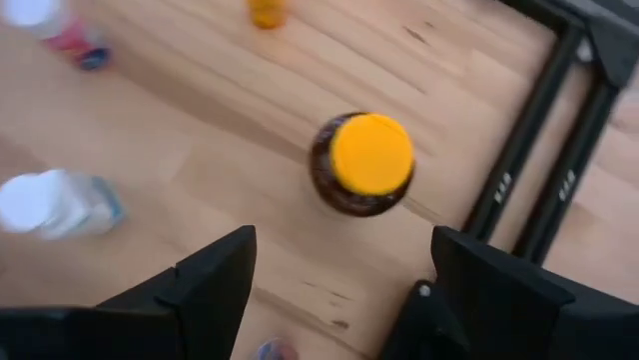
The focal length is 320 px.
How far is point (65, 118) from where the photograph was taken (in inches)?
12.20

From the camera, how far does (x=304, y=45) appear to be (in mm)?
335

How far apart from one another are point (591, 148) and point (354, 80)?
0.822 ft

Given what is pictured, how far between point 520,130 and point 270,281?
28.9cm

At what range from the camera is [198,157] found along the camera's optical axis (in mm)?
314

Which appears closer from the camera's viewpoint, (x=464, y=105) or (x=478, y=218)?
(x=478, y=218)

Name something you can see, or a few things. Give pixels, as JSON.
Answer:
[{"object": "amber yellow-capped bottle", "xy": [364, 162]}]

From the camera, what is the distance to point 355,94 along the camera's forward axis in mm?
333

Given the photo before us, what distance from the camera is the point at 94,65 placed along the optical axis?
1.009ft

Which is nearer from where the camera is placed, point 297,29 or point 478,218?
point 478,218

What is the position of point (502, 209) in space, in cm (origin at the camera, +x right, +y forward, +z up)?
(17.8, 30.9, -2.6)

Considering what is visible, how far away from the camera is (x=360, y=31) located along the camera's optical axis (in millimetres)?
341

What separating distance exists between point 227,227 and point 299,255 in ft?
0.241

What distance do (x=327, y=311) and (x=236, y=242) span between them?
0.240m

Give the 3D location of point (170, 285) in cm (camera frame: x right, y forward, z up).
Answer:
(-3.0, 6.5, -2.1)

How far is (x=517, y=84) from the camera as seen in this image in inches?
13.74

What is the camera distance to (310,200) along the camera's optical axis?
31.6cm

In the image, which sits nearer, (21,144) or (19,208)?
(19,208)
